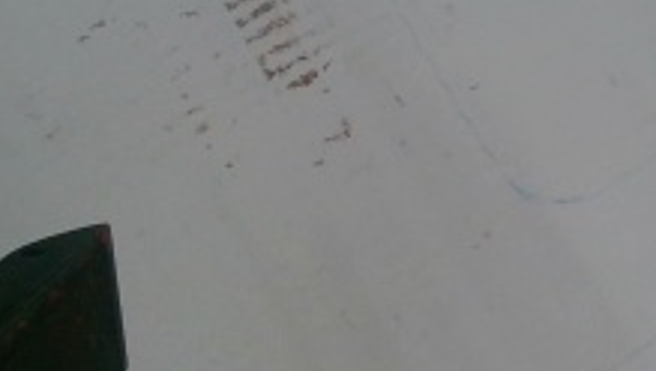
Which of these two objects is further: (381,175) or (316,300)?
(381,175)

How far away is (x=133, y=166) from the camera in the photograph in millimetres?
306

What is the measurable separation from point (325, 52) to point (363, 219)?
0.293 ft

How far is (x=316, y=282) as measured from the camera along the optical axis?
0.291 meters

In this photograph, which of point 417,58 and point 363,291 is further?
point 417,58

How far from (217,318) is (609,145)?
0.682ft

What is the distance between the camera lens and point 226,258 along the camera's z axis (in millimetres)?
293

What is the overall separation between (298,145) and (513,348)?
13.7 centimetres

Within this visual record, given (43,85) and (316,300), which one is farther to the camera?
(43,85)

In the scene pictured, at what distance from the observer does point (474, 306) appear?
28.9 centimetres

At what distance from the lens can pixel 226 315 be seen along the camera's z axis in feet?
0.934

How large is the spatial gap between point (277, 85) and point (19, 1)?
13.4 centimetres

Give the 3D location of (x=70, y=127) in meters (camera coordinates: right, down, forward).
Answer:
(-0.119, -0.027, 0.312)

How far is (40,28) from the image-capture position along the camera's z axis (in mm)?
328

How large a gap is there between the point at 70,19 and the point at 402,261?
201 mm

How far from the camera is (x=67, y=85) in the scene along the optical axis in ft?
1.046

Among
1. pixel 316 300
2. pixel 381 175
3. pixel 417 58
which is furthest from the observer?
pixel 417 58

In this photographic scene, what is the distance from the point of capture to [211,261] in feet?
0.960

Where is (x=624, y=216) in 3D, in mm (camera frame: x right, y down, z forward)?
(144, 15, 307)

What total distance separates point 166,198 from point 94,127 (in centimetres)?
5.0

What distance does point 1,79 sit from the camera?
1.046 feet

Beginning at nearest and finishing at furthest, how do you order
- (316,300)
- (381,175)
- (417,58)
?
1. (316,300)
2. (381,175)
3. (417,58)

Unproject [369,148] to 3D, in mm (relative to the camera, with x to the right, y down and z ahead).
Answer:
(21, -18, 314)
